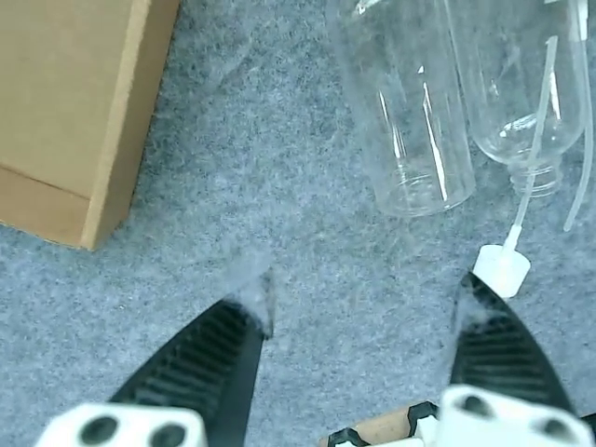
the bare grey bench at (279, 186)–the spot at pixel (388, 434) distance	17 cm.
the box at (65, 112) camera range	19 cm.
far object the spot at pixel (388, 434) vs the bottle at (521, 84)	The spot at pixel (388, 434).
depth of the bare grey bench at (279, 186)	20 cm.
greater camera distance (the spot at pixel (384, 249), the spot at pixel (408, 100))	The spot at pixel (384, 249).
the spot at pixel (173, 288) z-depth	23 cm.
